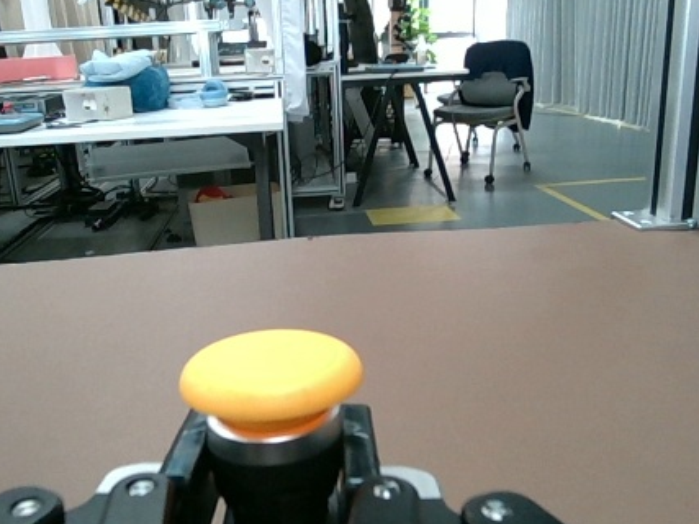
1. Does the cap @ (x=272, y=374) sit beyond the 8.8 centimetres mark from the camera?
Yes.
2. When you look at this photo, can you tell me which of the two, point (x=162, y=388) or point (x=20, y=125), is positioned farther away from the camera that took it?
Point (x=20, y=125).
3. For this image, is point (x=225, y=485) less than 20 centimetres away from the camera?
Yes.
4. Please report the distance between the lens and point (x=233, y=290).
46.8 centimetres.
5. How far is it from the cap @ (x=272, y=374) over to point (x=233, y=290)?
35.3 centimetres.
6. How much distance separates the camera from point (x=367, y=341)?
38.7 centimetres.
